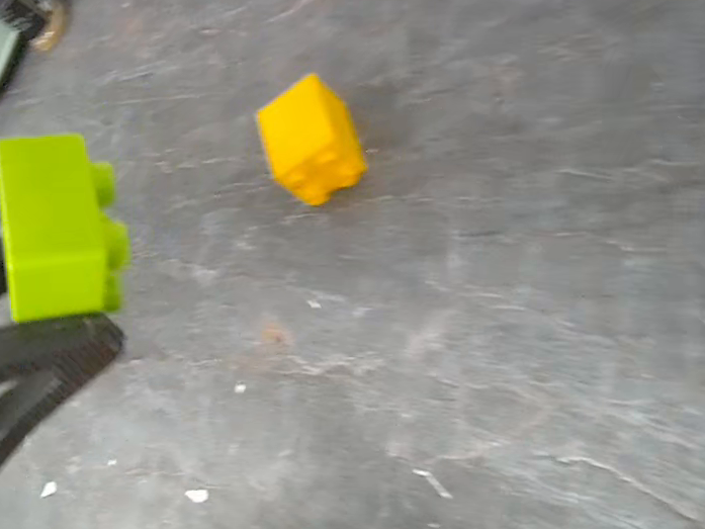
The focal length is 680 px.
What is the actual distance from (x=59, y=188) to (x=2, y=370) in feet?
0.119

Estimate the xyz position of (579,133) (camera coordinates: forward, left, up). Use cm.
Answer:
(29.4, -7.9, 4.5)

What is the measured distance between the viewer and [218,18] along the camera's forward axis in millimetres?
417

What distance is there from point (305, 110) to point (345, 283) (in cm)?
7.5

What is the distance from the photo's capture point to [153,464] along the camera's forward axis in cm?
33.9

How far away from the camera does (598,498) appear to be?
0.824ft

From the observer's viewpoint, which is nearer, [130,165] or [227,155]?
[227,155]

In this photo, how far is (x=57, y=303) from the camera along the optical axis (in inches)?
4.97

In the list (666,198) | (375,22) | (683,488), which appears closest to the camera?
(683,488)

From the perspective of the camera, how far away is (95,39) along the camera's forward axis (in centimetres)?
48.1

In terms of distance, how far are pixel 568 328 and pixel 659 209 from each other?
1.84 inches

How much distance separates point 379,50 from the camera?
0.352m

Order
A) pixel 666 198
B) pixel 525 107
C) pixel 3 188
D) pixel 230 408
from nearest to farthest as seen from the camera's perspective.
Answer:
pixel 3 188 < pixel 666 198 < pixel 525 107 < pixel 230 408

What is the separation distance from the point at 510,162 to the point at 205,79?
19.3 centimetres

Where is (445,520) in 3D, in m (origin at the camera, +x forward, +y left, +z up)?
(0.269, -0.032, -0.090)

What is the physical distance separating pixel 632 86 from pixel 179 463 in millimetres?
243

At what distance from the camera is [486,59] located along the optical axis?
32.3cm

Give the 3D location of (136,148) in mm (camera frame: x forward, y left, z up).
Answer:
(422, 140, 71)

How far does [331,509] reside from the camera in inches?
11.42

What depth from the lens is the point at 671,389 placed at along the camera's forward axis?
253 mm

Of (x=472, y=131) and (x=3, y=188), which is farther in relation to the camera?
(x=472, y=131)

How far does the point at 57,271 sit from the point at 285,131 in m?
0.209

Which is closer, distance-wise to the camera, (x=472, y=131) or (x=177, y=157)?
(x=472, y=131)
